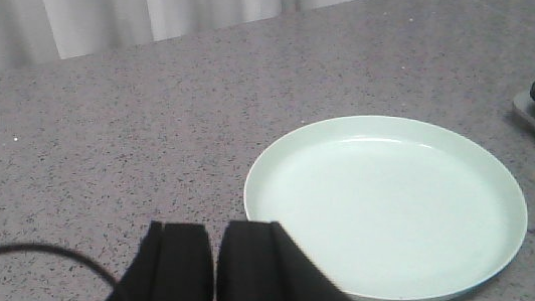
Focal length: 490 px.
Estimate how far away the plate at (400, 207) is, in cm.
35.7
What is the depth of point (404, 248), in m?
0.32
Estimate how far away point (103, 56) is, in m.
0.64
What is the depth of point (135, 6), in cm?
65.8
